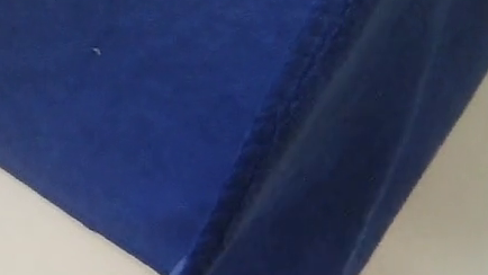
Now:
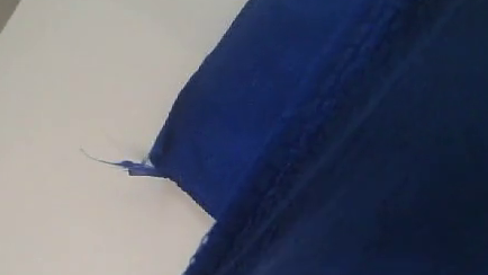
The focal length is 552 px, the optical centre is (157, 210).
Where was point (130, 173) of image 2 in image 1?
out of view
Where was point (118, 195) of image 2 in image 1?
out of view
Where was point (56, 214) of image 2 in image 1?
out of view
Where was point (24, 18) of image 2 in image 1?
out of view
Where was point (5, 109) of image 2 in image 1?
out of view
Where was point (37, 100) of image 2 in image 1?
out of view
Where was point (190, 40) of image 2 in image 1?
out of view
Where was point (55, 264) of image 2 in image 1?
out of view
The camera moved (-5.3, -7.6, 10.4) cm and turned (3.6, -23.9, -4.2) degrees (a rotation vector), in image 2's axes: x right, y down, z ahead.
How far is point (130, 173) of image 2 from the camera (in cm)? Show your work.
Same point in image 1: out of view, so can't triangulate
Depth: about 38.5 cm
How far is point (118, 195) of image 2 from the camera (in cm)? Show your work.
Same point in image 1: out of view, so can't triangulate
Depth: about 38.8 cm
